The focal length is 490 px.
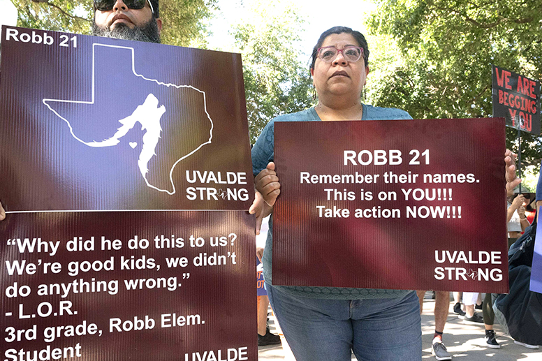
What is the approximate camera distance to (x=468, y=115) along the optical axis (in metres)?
15.0

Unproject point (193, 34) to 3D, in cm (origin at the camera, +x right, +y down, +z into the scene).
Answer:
(-173, -327, 1091)

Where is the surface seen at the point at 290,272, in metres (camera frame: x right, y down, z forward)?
(0.07, 0.36, 1.89)

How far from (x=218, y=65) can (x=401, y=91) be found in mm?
14760

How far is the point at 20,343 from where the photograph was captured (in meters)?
1.44

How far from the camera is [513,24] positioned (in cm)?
996

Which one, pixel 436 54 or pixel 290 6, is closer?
pixel 436 54

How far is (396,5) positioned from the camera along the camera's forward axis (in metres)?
10.9

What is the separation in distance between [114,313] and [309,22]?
86.4ft

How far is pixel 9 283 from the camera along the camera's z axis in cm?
145

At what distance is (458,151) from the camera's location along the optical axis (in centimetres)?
193

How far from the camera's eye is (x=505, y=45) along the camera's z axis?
44.0 ft

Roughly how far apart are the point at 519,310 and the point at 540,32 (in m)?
9.18

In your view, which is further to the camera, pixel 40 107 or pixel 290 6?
pixel 290 6

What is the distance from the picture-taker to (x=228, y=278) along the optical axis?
1720 millimetres

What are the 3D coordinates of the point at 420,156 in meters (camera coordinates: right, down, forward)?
(0.58, -0.09, 1.94)

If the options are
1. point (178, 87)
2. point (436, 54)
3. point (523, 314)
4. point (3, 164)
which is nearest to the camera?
point (3, 164)

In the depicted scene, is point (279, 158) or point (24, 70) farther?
point (279, 158)

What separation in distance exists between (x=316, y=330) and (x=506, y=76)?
580cm

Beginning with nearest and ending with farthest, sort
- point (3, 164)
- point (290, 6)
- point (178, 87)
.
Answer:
point (3, 164), point (178, 87), point (290, 6)

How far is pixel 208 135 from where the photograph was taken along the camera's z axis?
1.74 metres

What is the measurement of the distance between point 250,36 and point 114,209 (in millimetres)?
24494

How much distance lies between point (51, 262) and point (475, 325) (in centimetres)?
641
